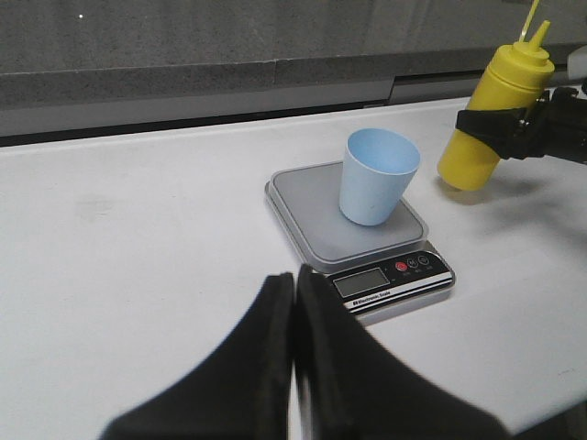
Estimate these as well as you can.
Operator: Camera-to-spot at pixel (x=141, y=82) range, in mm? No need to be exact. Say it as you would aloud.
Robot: Five hundred fifty-six millimetres.
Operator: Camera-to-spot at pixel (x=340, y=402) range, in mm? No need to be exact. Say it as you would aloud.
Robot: Sixty-four millimetres.
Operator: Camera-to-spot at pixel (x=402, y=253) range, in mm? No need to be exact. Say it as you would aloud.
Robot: Four hundred seventy-seven millimetres.
